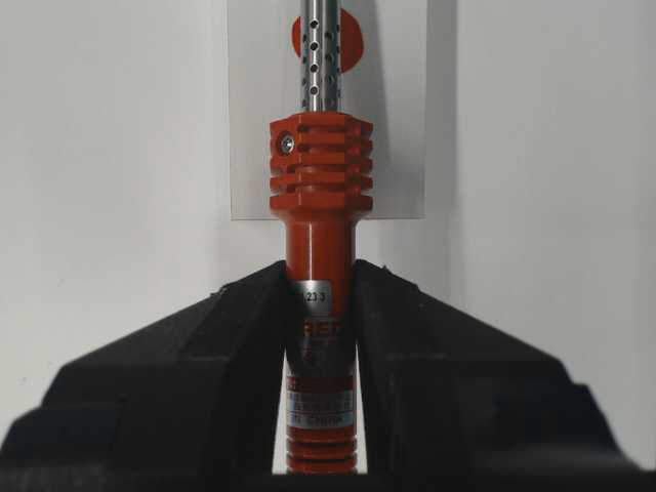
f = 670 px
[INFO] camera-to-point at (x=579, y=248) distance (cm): 21.4
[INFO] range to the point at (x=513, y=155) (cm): 20.8
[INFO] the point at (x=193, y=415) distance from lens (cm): 7.2
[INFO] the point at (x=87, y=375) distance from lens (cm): 7.9
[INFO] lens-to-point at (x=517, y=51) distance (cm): 20.5
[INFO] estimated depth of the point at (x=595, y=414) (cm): 7.3
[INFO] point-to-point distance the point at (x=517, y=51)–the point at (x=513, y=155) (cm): 3.2
